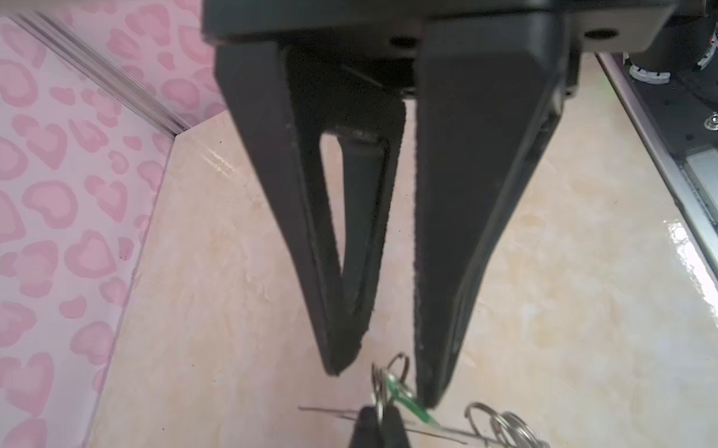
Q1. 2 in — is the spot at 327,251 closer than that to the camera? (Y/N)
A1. N

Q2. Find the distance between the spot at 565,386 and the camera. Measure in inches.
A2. I'd estimate 11.7 in.

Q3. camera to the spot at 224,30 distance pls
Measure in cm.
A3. 7.8 cm, roughly.

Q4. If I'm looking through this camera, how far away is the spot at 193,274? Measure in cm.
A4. Close to 57.8 cm.

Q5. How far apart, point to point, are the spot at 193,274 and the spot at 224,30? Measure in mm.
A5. About 552 mm, straight-line.

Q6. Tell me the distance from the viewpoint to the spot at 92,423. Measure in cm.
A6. 54.7 cm, roughly.

